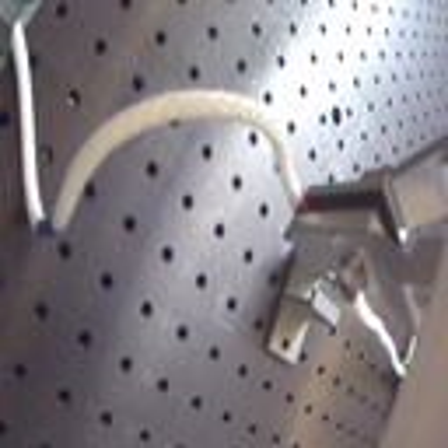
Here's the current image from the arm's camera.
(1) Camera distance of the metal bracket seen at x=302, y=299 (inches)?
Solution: 9.1 inches.
